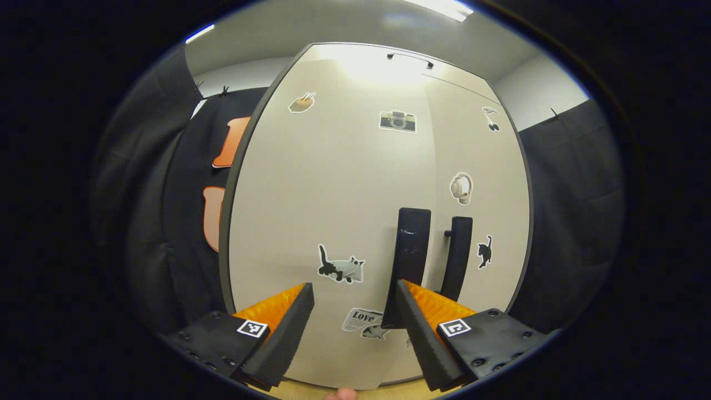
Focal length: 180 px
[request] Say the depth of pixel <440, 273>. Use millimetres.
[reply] 191 millimetres
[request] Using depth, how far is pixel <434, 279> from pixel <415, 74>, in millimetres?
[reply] 402 millimetres
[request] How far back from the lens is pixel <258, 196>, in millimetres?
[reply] 193 millimetres
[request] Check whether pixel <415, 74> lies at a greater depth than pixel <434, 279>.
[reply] yes
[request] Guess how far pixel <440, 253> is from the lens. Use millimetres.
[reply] 194 millimetres
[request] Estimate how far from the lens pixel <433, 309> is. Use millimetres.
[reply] 87 millimetres
